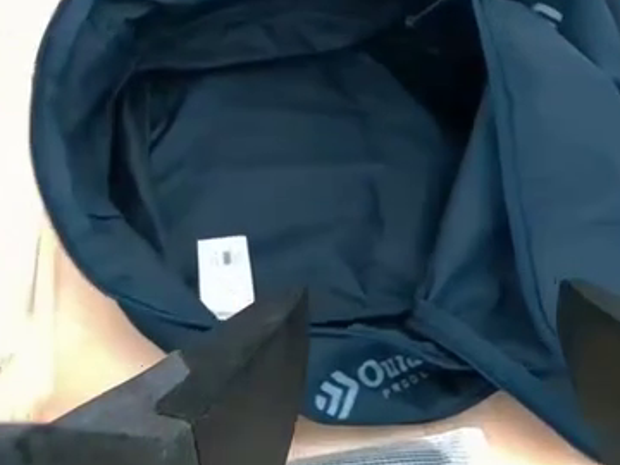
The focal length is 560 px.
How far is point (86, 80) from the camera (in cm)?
31.0
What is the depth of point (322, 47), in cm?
45.4
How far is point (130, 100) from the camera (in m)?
0.388
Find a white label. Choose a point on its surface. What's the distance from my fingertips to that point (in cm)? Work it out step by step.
Where the fingertips would meet: pixel (441, 307), depth ≈ 10.9 cm
White label: pixel (223, 271), depth ≈ 35.9 cm
Ahead = object depth - fingertip depth = 35.9 - 10.9 = 25.0 cm
Right of the fingertips ≈ -11.6 cm
Down from the fingertips ≈ 1.9 cm
Total distance = √(ahead² + right² + down²) = √(25.0² + (-11.6)² + 1.9²) = 27.6 cm
